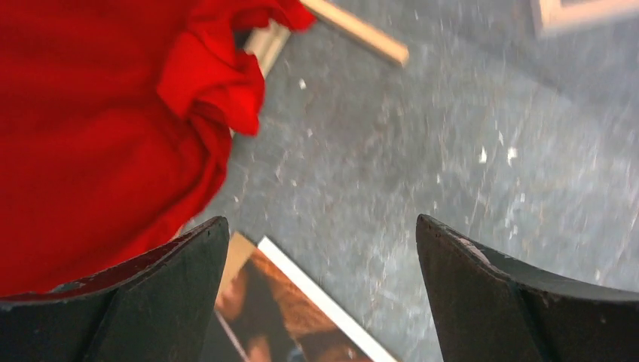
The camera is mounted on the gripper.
Point (209, 268) lies at roughly 0.123 metres from the camera.
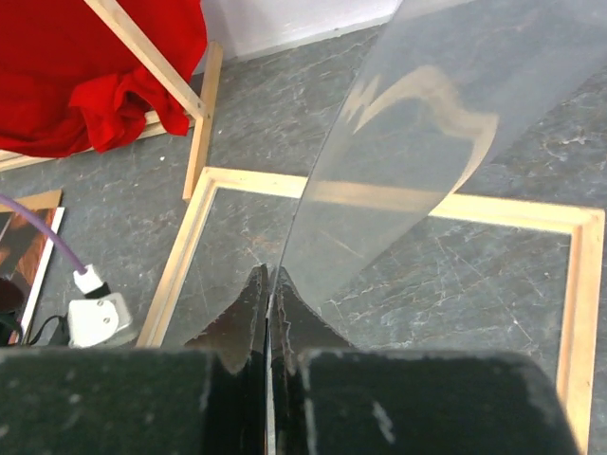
Point (464, 283) lies at roughly 0.410 metres from the camera.
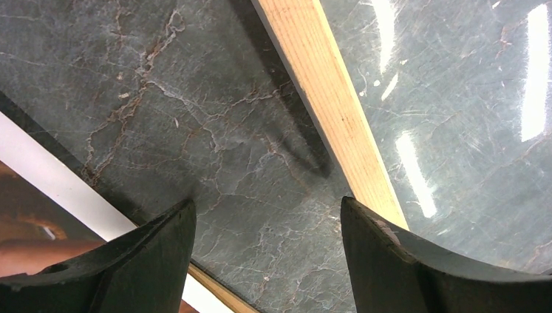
Point (489, 67) lies at roughly 0.144 metres from the camera.
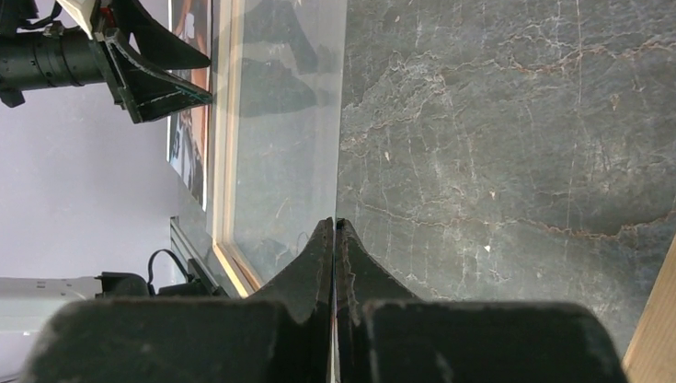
Point (41, 210) lies at roughly 0.742 metres from the camera.
